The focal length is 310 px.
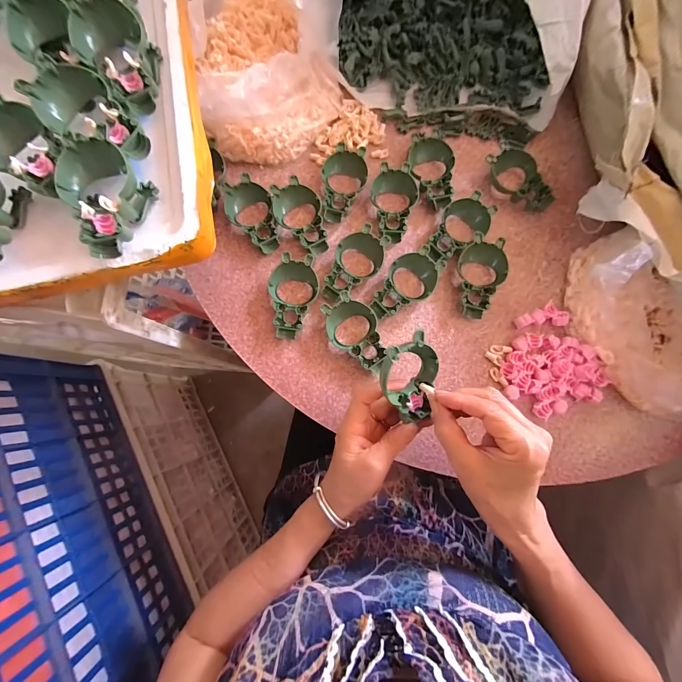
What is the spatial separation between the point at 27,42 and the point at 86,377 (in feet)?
1.915

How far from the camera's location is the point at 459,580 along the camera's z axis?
0.264 meters

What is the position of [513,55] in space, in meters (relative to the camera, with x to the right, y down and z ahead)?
(0.240, -0.398, 0.431)

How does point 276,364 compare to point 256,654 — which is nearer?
point 256,654

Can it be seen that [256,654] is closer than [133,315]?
Yes

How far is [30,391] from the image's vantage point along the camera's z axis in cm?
53.0

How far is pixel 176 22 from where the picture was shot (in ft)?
1.002

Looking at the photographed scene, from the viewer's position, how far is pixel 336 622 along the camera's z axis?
0.768 feet

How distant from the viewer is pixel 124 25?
0.293m

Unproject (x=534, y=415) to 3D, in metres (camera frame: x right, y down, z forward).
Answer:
(0.233, 0.090, 0.372)

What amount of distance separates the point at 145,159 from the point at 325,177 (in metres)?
0.210

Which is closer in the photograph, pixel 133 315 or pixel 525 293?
pixel 133 315

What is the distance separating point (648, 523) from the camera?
373 millimetres

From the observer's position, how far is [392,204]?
420 millimetres

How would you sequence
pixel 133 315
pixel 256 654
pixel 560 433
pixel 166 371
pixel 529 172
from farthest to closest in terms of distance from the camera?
pixel 166 371 > pixel 529 172 > pixel 560 433 > pixel 133 315 > pixel 256 654

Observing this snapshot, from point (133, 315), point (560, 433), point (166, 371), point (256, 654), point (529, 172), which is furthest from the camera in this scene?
point (166, 371)

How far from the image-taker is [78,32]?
0.886 ft

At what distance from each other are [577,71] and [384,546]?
0.652m

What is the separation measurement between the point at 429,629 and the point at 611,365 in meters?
0.346

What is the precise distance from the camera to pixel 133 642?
1.580 ft

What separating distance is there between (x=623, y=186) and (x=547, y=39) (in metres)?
0.206

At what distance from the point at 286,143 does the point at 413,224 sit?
19.8 cm

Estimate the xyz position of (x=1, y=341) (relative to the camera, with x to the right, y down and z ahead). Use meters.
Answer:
(-0.603, 0.000, 0.548)
